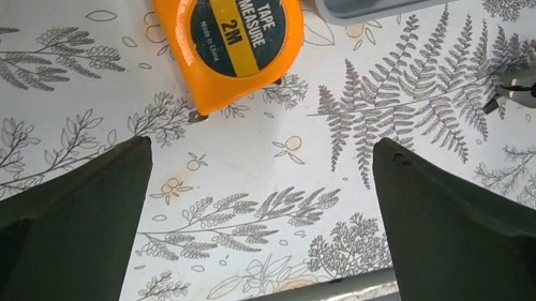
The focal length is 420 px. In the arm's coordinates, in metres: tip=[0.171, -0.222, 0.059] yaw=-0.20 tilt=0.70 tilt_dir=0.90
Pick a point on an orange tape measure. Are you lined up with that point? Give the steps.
Orange tape measure: pixel (238, 28)
Spot straight below the gripper: (221, 107)
Error right in the image ≈ 0.002 m
Error up in the image ≈ 0.038 m
Image right, in the arm's axes = (cos(yaw), sin(yaw)) = (cos(-0.20), sin(-0.20)) = (0.980, -0.199)
Image up, in the arm's axes = (-sin(yaw), cos(yaw)) = (0.199, 0.980)
Move = error right × image right + error up × image up = 0.002 × (0.980, -0.199) + 0.038 × (0.199, 0.980) = (0.010, 0.037) m
Target = tip + move = (0.171, -0.222) + (0.010, 0.037) = (0.181, -0.185) m
Distance to move = √(0.010² + 0.037²) = 0.038 m
Lined up (within 0.02 m)? 0.038 ≥ 0.02, so no
